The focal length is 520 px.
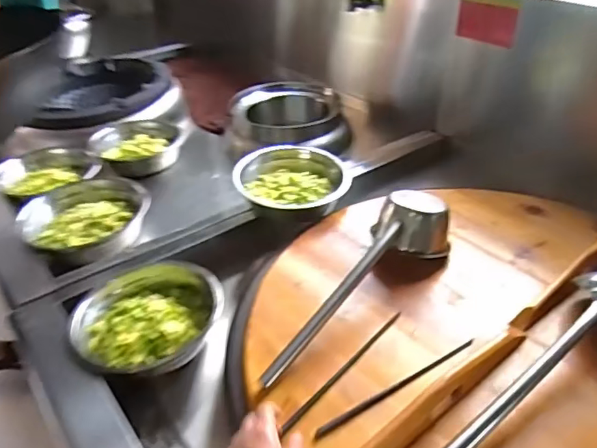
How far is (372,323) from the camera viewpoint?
79.0 centimetres

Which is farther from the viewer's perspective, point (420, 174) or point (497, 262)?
point (420, 174)

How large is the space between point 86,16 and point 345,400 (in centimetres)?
175.5

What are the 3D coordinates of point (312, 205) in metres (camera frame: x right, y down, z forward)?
(0.029, -0.037, 1.046)

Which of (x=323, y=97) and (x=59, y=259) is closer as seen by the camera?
(x=59, y=259)

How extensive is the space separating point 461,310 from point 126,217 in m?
0.683

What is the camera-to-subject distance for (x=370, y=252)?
817 mm

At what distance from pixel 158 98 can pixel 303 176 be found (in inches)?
24.69

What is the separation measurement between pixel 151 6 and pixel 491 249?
7.568 feet

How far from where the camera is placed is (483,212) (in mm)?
1003

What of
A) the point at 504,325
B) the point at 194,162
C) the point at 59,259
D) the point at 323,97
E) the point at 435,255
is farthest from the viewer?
the point at 194,162

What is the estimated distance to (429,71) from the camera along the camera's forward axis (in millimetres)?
1679

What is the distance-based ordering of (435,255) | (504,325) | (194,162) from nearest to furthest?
1. (504,325)
2. (435,255)
3. (194,162)

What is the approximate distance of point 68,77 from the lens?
1638 millimetres

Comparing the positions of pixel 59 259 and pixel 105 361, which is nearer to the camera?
pixel 105 361

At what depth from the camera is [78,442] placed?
66.7cm

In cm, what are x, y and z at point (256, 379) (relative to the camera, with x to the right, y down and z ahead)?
(-5.6, 20.9, 69.4)

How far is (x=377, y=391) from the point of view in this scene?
0.679 meters

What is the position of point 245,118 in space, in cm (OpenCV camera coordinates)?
(-14.1, -28.3, 138.3)

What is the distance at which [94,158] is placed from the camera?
1.212 meters

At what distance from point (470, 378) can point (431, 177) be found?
3.142 feet

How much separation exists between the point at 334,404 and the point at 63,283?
559 millimetres

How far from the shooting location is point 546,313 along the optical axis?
77.4cm
